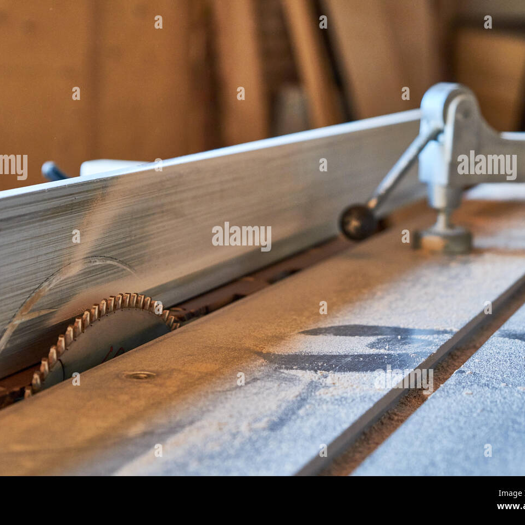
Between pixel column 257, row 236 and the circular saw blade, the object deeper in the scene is pixel column 257, row 236.
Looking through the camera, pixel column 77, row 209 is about 108.6 centimeters away.
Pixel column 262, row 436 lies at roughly 95.7 centimeters from the camera.
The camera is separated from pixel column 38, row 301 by 105.7 centimeters.
